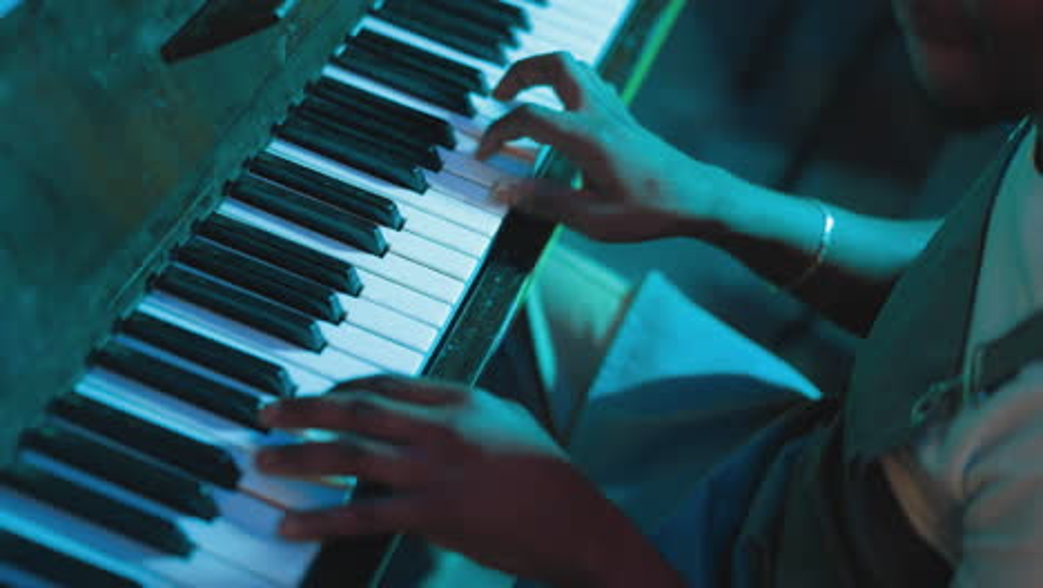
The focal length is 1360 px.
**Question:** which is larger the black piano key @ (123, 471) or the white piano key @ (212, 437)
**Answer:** the white piano key

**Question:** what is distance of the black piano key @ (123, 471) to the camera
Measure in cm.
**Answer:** 63.4 cm

